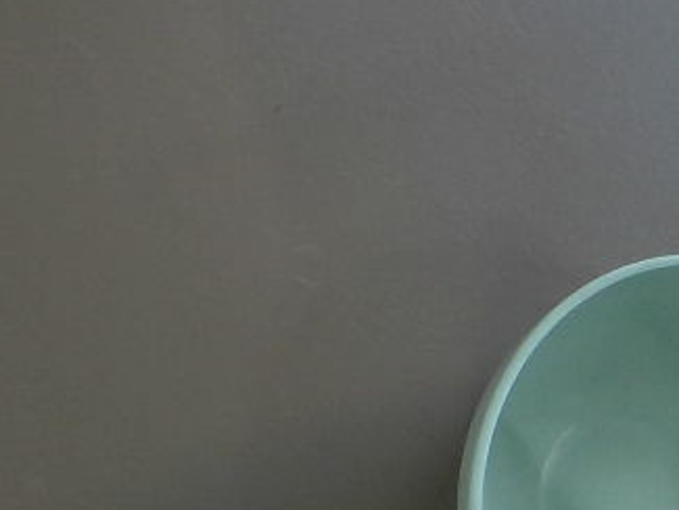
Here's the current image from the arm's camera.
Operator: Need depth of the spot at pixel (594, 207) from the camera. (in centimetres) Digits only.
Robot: 31.6
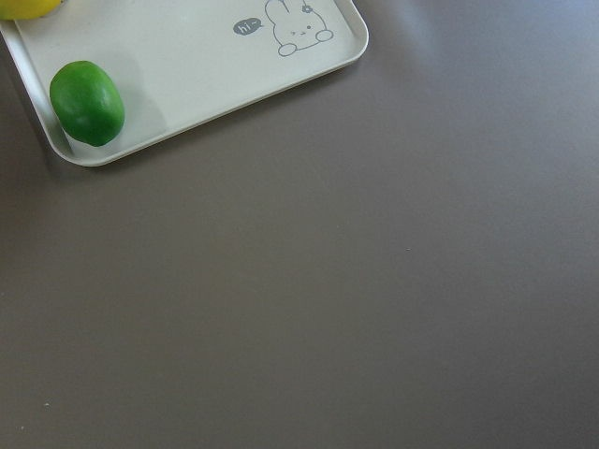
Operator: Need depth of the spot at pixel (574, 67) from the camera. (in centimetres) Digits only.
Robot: 44.8
